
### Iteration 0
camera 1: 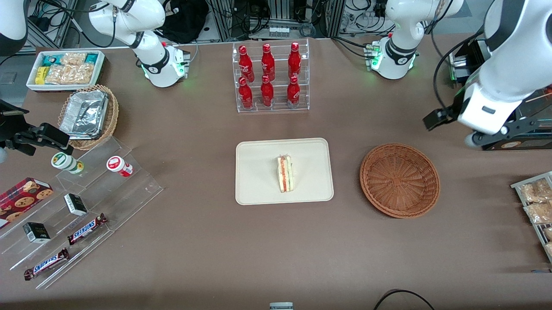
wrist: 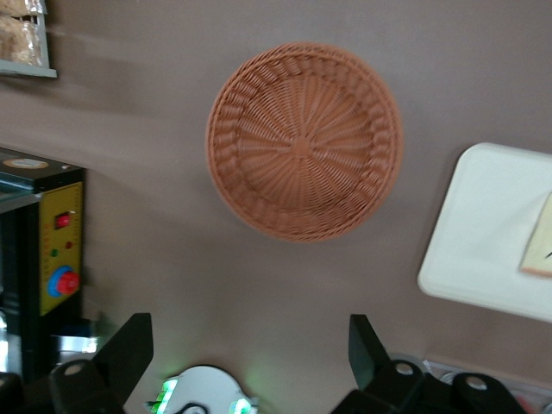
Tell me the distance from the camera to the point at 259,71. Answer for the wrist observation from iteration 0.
48.9 centimetres or so.


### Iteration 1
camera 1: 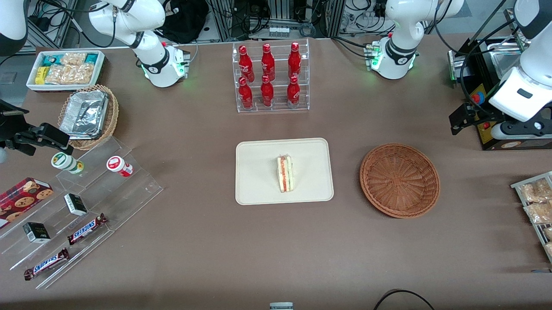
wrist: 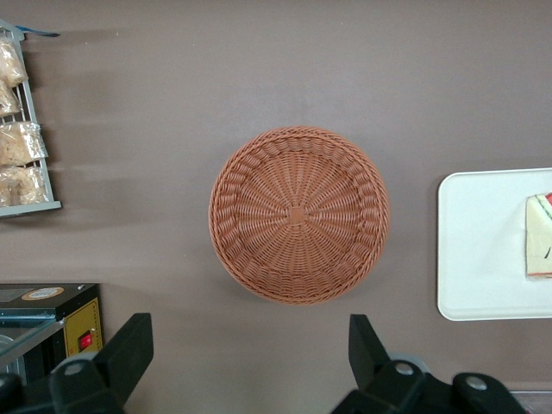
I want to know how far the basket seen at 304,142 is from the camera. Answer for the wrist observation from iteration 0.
Roughly 53.8 centimetres.

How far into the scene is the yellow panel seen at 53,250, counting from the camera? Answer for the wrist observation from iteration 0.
It's about 57.4 centimetres away.

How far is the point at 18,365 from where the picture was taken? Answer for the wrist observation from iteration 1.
It's roughly 51.9 centimetres from the lens.

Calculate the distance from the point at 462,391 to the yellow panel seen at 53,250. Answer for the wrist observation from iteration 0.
The distance is about 65.2 centimetres.

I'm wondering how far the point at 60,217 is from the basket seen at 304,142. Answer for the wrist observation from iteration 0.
My estimate is 43.6 centimetres.

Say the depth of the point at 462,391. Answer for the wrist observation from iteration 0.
I'd say 9.2 centimetres.

